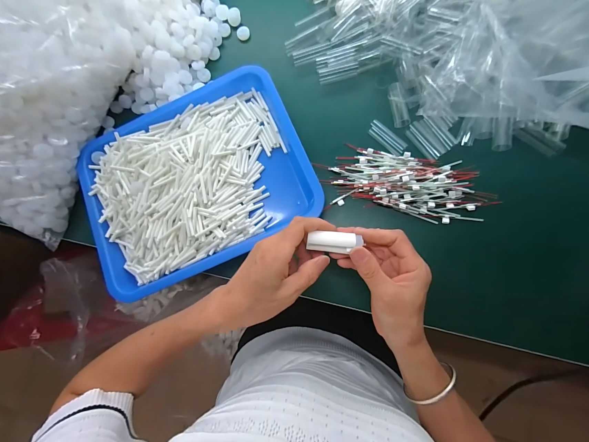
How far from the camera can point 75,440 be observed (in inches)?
8.57

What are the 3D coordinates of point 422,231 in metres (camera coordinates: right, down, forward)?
(0.282, 0.024, 0.575)

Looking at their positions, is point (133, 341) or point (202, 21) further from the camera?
point (202, 21)

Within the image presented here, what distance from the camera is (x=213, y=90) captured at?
1.333 ft

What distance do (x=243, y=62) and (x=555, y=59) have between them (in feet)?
1.41

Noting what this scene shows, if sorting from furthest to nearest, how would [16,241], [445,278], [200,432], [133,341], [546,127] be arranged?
[16,241] > [445,278] > [546,127] > [133,341] > [200,432]

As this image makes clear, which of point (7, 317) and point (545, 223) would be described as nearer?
point (545, 223)

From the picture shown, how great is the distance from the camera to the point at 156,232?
369 mm

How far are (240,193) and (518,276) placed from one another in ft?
1.50

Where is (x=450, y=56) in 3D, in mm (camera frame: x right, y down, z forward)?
(208, -219, 347)

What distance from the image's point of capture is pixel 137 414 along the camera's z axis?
0.57 m

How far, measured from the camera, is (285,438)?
22.3cm

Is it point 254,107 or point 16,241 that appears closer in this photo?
point 254,107

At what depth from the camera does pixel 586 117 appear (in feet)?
0.94

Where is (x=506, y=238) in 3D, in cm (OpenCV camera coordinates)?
(35.2, 2.9, 43.4)

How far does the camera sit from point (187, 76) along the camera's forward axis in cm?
42.8

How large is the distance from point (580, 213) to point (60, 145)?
731mm

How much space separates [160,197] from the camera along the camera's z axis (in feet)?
1.25

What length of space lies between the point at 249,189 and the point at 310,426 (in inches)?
11.36

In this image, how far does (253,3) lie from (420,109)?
35.0 centimetres

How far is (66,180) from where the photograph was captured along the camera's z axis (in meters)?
0.41

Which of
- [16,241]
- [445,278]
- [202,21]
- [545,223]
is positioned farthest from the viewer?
[16,241]

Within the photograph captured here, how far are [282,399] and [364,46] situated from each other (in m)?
0.46
